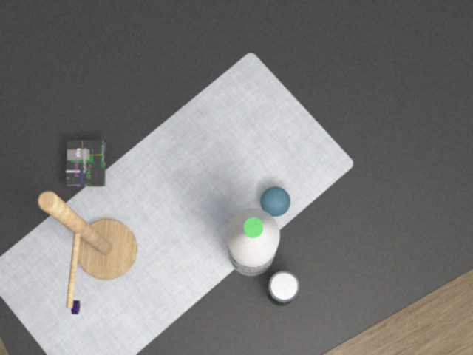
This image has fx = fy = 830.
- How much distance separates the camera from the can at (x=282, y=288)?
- 1.43 meters
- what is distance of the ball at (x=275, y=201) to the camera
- 1.54 meters
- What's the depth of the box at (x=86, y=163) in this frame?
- 1.59 meters
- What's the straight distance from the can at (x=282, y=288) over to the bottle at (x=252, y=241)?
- 0.17 meters
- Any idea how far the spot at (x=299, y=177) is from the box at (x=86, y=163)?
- 0.41 meters
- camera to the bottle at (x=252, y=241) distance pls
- 1.30 meters
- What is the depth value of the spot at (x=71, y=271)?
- 1.28 meters
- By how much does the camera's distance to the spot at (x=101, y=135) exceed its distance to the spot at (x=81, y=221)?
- 0.37 meters
